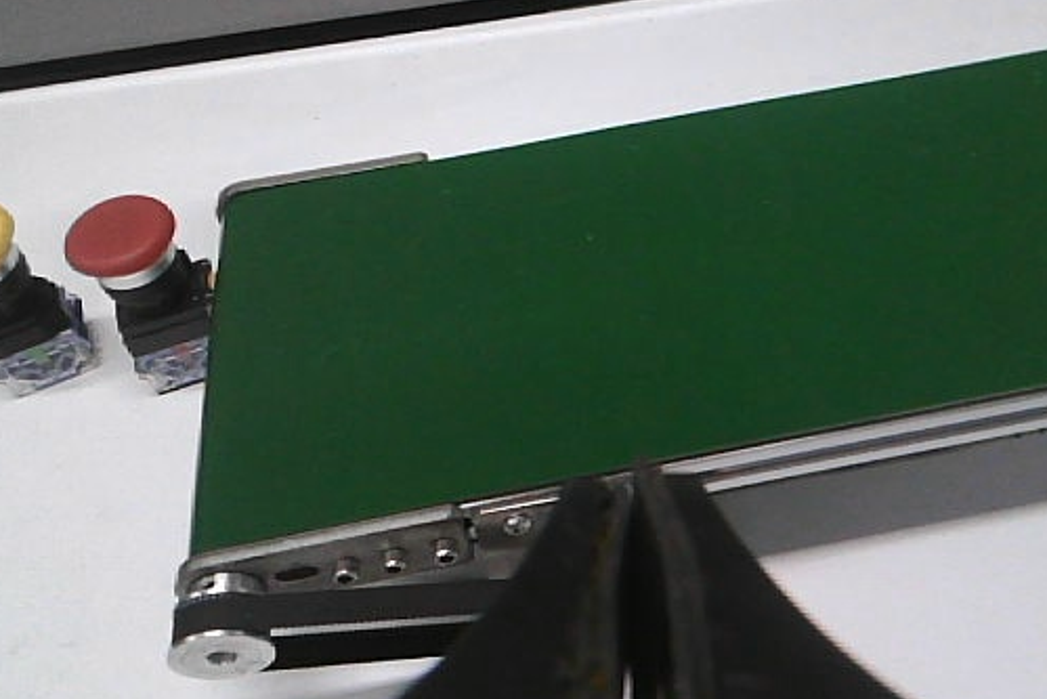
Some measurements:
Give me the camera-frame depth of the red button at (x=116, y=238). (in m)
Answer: The red button at (x=116, y=238) sits about 0.369m away.
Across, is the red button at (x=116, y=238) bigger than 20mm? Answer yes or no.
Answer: yes
